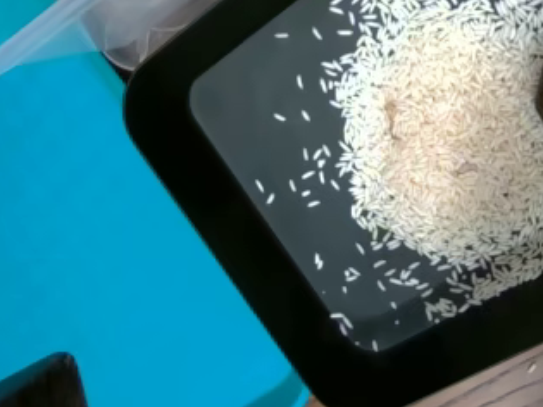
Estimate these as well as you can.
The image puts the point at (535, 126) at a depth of 22.7 cm.
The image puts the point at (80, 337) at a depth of 34.3 cm.
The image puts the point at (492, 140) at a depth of 23.5 cm.
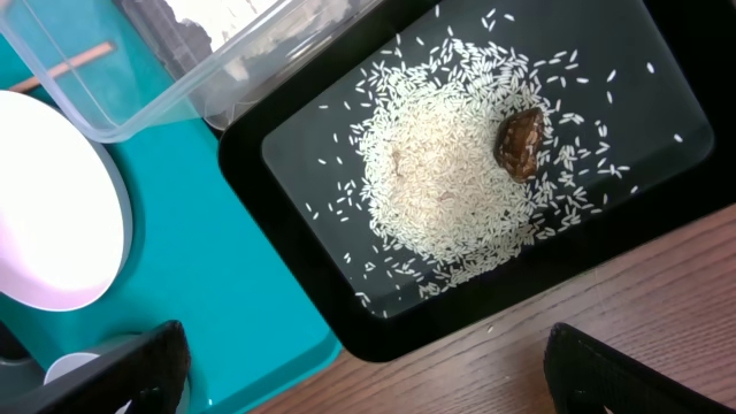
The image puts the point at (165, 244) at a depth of 31.2 cm.
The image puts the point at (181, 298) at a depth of 32.3 cm.
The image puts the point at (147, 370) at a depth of 7.8 cm.
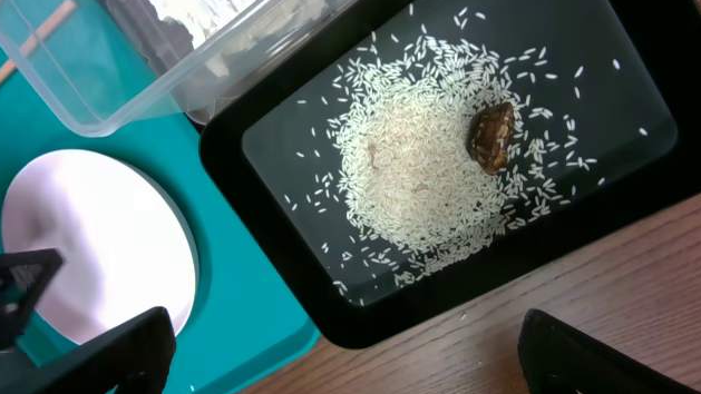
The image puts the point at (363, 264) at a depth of 28.0 cm.
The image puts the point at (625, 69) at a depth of 21.5 cm.
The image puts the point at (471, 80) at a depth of 23.1 cm.
